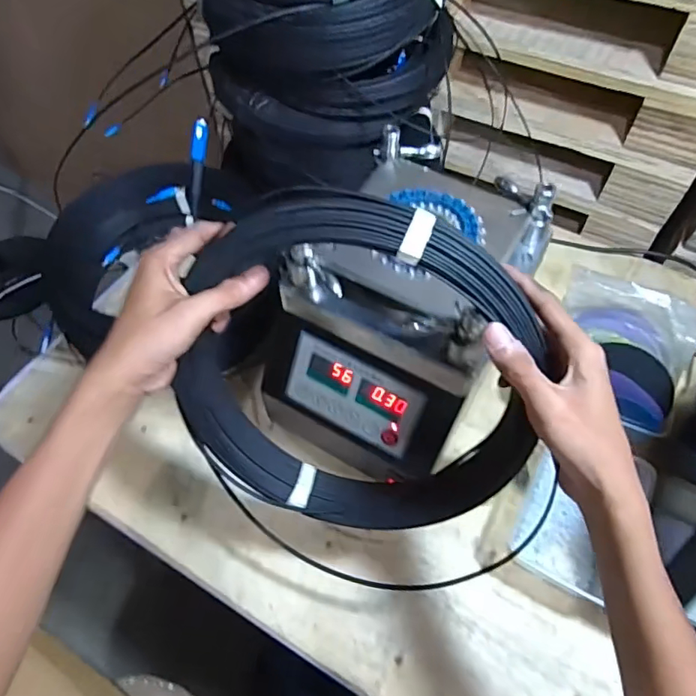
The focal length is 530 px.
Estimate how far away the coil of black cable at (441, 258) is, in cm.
42.5
